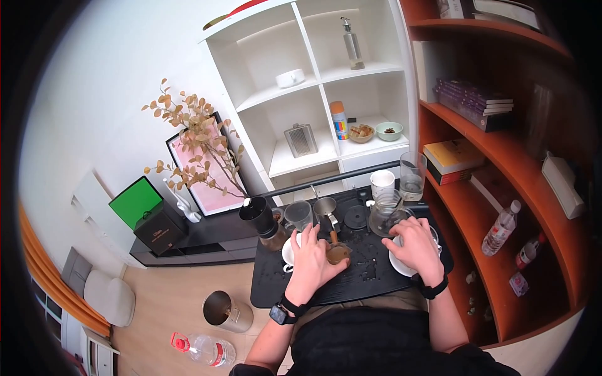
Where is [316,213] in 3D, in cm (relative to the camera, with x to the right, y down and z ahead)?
(1.3, 5.6, 58.6)

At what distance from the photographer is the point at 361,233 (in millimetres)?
565

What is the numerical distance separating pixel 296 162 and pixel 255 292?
0.623m

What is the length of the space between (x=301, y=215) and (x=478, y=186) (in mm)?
744

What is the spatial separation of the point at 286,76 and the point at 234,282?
1.556 meters

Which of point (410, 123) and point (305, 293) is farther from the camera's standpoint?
point (410, 123)

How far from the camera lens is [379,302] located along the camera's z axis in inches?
18.38

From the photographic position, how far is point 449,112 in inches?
19.23

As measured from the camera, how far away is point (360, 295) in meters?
0.424

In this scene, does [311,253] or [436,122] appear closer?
[311,253]

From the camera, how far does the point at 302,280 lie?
0.380 m

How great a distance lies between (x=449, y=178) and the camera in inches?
26.13

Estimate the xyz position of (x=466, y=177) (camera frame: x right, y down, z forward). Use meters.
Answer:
(0.685, -0.077, 0.652)

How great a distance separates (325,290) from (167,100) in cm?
113.1

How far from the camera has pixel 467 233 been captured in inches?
20.29

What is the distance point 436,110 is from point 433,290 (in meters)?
0.565

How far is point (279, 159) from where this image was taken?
993 millimetres

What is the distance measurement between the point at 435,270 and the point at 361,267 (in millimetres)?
216

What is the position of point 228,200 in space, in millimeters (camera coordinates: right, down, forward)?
(-854, 64, 1835)

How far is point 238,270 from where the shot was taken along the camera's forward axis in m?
1.448
